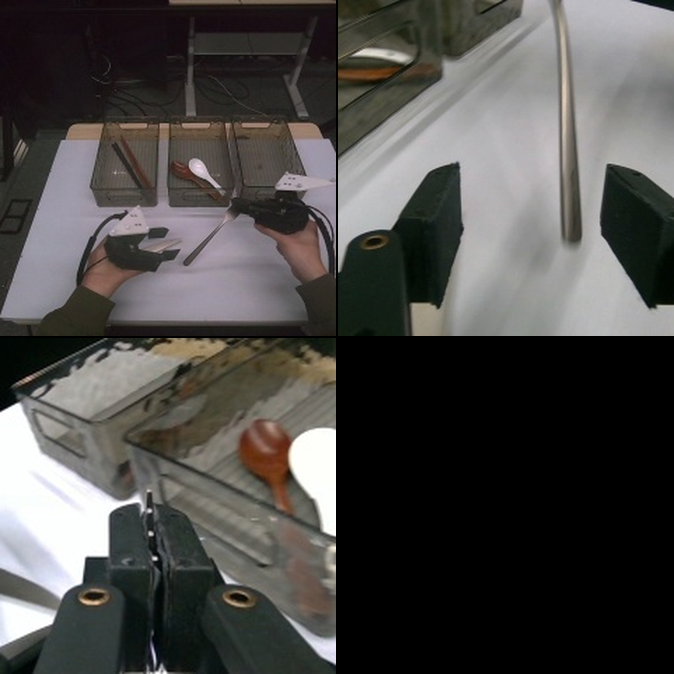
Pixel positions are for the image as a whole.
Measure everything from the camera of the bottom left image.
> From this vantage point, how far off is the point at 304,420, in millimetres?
369 millimetres.
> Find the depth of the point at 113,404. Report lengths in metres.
0.456 metres.
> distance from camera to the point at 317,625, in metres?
0.212 metres.
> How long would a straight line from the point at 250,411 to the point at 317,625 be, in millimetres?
194 millimetres.
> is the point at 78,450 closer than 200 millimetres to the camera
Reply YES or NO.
NO.
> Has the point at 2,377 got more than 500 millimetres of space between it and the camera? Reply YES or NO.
YES.
